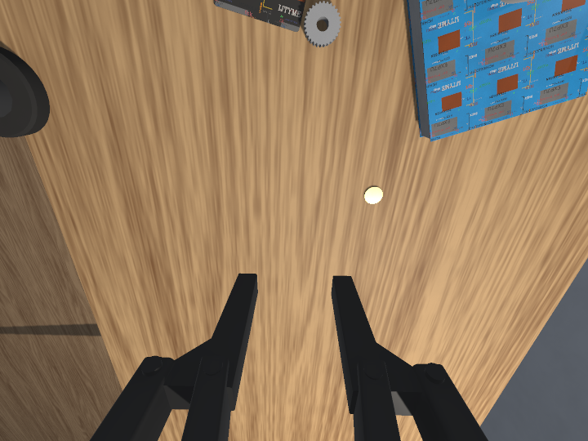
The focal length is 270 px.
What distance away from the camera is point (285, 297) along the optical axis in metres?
0.43

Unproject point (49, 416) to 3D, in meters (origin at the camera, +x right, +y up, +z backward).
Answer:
(-1.627, -1.306, -1.816)

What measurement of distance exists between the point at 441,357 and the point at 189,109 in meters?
0.58

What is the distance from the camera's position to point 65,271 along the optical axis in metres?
1.29

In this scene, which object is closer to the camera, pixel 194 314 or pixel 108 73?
pixel 108 73

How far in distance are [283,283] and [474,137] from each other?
31.9 cm

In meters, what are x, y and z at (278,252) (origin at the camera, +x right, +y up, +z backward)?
(-0.022, -0.047, -0.396)

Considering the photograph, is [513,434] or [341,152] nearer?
[341,152]

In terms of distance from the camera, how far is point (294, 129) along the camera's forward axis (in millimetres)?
319

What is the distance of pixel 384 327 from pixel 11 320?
75.37 inches

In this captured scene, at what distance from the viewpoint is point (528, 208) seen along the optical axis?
14.53 inches

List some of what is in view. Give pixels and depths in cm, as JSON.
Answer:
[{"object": "coin", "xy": [373, 194], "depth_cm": 35.5}, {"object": "gear", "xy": [328, 18], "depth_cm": 25.9}]

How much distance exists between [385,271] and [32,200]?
1.42 meters

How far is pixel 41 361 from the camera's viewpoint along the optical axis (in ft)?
5.14

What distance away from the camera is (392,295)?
435 millimetres

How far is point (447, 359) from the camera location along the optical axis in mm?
507

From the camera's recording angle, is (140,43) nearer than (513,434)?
Yes

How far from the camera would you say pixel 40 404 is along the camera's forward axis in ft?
5.75
